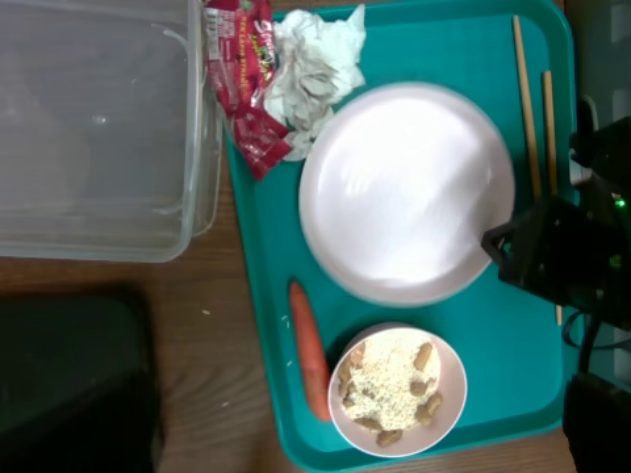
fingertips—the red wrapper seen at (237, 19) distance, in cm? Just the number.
30.3
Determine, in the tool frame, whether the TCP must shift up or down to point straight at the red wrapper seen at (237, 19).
up
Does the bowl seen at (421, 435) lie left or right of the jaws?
right
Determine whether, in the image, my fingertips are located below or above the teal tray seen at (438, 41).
Below
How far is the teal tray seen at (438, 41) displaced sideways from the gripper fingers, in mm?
right by 65
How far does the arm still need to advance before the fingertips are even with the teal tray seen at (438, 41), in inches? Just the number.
13.0
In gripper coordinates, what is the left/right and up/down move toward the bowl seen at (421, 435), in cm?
right by 5.3 and down by 25.7
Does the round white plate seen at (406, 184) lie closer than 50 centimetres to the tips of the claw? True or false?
True
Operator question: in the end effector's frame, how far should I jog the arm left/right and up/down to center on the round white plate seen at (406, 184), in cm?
right by 3.9 and down by 5.2
